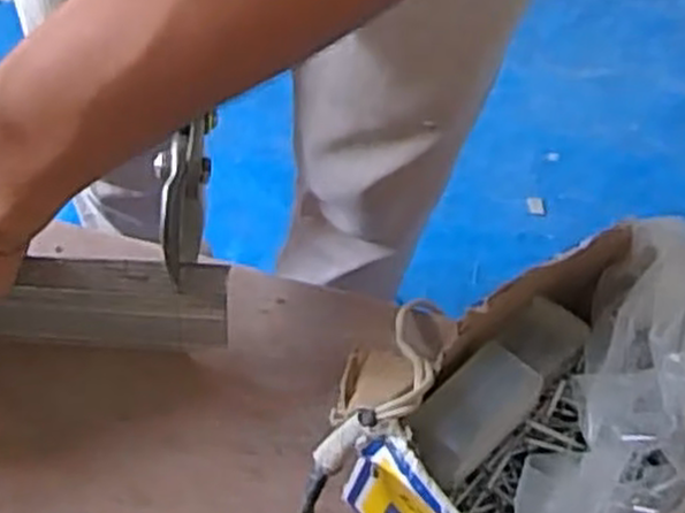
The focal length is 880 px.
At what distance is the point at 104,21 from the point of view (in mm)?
259

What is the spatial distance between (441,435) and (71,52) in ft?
0.592

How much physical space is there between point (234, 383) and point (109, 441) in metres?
0.059

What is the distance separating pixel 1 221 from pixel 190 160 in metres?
0.082

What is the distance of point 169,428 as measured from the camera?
0.365m

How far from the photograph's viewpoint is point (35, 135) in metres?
0.285

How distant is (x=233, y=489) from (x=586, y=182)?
3.756ft

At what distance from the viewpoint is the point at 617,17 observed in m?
1.568

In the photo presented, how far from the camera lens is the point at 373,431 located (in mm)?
288

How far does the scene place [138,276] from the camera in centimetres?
34.4

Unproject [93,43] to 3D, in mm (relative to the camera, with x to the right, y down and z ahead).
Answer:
(-75, -64, 262)

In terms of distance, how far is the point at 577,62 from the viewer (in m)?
1.523

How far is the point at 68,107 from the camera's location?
273mm

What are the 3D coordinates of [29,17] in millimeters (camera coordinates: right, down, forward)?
(-217, -164, 599)

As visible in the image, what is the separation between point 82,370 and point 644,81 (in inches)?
53.24

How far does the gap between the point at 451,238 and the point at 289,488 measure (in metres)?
0.982

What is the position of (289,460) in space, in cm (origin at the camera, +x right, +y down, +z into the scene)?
(-2.3, 8.6, 36.3)

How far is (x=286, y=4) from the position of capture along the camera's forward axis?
0.753 ft
